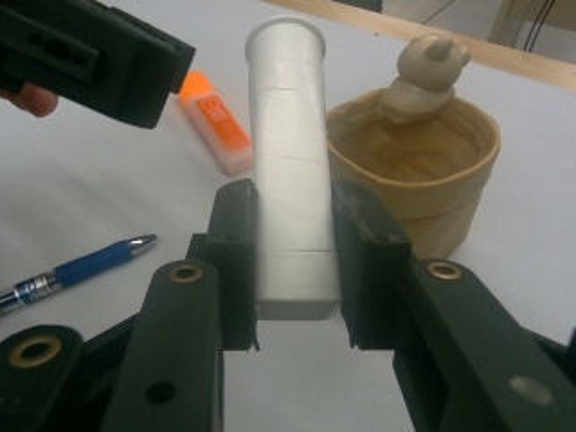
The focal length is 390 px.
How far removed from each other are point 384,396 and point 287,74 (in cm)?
13.9

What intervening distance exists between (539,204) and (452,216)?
121mm

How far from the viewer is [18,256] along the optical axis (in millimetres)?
211

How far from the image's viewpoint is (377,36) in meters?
0.411

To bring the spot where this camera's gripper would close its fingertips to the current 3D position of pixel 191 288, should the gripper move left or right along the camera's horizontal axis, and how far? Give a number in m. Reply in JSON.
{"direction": "left", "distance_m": 0.017}

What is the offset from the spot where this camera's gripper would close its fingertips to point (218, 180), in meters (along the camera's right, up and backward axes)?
(-0.048, 0.030, -0.146)

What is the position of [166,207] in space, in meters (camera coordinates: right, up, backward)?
(-0.076, 0.005, -0.240)

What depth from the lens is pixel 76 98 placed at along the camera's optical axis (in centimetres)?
10.4

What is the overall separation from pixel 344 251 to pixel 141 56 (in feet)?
0.241

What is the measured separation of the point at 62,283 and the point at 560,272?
26.3 cm

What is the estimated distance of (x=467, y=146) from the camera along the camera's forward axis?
188 mm

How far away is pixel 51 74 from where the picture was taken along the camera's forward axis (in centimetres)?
10.0

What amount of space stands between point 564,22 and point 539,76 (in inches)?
46.39

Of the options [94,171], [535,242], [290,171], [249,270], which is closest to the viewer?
[249,270]

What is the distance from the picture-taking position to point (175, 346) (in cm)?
4.9

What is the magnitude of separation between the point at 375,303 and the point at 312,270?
1.4cm

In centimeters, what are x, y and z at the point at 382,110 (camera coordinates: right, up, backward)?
(4.5, 5.1, -19.1)

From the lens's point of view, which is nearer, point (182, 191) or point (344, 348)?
point (344, 348)

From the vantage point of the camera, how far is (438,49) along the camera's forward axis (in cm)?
16.4

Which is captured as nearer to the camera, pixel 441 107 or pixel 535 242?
pixel 441 107

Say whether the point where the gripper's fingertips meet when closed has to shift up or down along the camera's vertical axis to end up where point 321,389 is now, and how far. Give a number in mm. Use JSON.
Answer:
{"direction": "down", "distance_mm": 69}

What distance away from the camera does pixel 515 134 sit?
0.987 feet

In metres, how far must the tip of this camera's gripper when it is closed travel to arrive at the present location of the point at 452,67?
0.113

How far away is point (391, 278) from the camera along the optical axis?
70 mm

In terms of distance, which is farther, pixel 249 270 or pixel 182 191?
pixel 182 191

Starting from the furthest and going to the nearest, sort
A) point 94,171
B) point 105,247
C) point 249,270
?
point 94,171 > point 105,247 > point 249,270

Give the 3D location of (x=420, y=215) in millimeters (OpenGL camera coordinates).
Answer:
(52, 0, -157)
